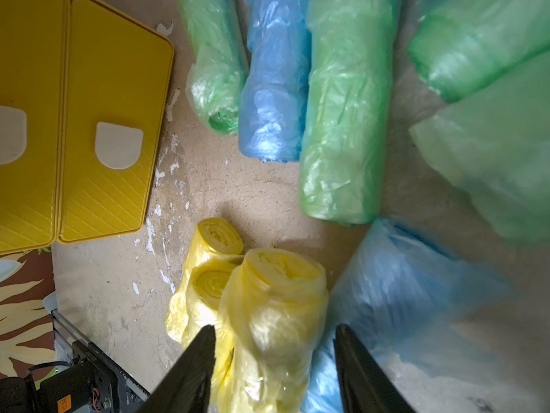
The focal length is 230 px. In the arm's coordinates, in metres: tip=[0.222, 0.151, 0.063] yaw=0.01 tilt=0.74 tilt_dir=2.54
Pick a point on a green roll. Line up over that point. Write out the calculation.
Green roll: pixel (351, 26)
Going straight down, the gripper lands at: (274, 337)
Offset right in the picture ~ 0.021 m
Offset up in the picture ~ 0.116 m
Picture right, in the arm's axes = (cos(yaw), sin(yaw)) = (cos(0.01), sin(0.01)) = (1.000, 0.010)
Picture up, in the arm's axes = (-sin(yaw), cos(yaw)) = (-0.010, 1.000)
Move = offset right * picture right + offset up * picture up = 0.021 * (1.000, 0.010) + 0.116 * (-0.010, 1.000) = (0.020, 0.116) m
Target = tip + move = (0.222, 0.151) + (0.020, 0.116) = (0.242, 0.267) m
Length of the move = sqrt(0.020**2 + 0.116**2) = 0.118 m
Lined up already (within 0.02 m)? 0.118 >= 0.02, so no
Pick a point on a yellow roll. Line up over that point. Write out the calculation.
Yellow roll: pixel (216, 238)
Going straight down, the gripper lands at: (274, 337)
Offset right in the picture ~ -0.077 m
Offset up in the picture ~ 0.024 m
Picture right, in the arm's axes = (cos(yaw), sin(yaw)) = (cos(0.01), sin(0.01)) = (1.000, 0.010)
Picture up, in the arm's axes = (-sin(yaw), cos(yaw)) = (-0.010, 1.000)
Move = offset right * picture right + offset up * picture up = -0.077 * (1.000, 0.010) + 0.024 * (-0.010, 1.000) = (-0.077, 0.023) m
Target = tip + move = (0.222, 0.151) + (-0.077, 0.023) = (0.145, 0.174) m
Length of the move = sqrt((-0.077)**2 + 0.023**2) = 0.080 m
Lined up already (within 0.02 m)? 0.080 >= 0.02, so no
